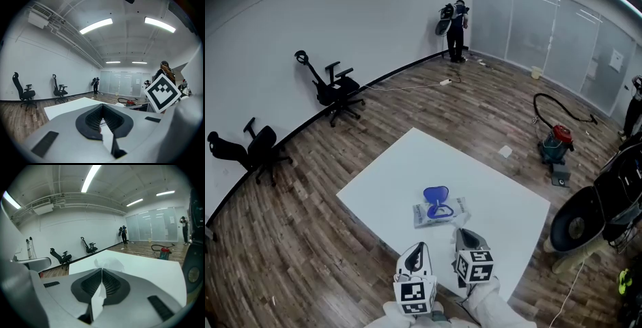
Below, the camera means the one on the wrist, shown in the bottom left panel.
Q1. depth of the spot at (92, 248)
A1. 2.41 m

Q2. Depth order question: does the spot at (125, 250) come after the spot at (77, 266) going away from the camera? (Y/N)
A2. Y

Q3. distance camera the spot at (104, 211)
A3. 3.00 m

Q4. what depth is the spot at (144, 221) at
A4. 2.70 m

